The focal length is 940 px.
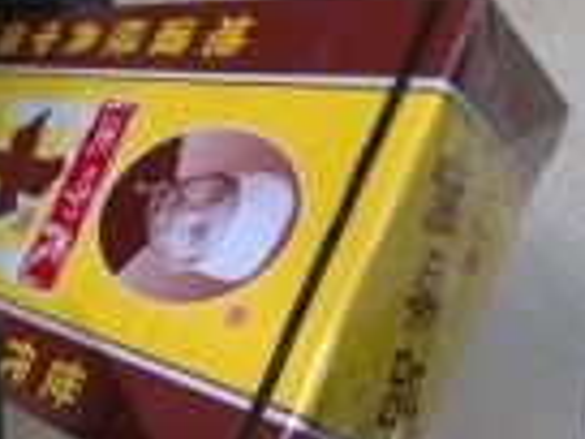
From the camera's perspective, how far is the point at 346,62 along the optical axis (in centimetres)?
10.6

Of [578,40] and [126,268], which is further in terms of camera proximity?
[578,40]

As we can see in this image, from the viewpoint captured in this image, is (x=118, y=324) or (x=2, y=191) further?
(x=2, y=191)

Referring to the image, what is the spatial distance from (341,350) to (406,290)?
0.037 ft

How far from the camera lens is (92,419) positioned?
0.101 metres

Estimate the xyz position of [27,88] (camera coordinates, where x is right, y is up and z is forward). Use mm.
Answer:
(-42, 20, 146)

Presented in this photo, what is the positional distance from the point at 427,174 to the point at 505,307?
0.310 feet

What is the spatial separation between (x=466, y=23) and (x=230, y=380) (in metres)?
0.044

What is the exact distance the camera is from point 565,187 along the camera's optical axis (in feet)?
0.646

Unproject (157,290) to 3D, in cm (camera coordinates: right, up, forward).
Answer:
(-1.6, -0.8, 10.8)

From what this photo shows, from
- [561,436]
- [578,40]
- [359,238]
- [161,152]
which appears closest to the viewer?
[359,238]

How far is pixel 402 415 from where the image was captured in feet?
0.338

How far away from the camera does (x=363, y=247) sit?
94 millimetres

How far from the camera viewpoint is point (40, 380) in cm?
11.3

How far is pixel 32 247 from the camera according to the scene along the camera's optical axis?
0.126 meters

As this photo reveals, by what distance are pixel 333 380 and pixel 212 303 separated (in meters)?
0.017

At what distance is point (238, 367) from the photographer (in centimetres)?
9.6

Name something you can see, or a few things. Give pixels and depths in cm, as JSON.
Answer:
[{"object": "box", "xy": [200, 251], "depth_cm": 10.7}]
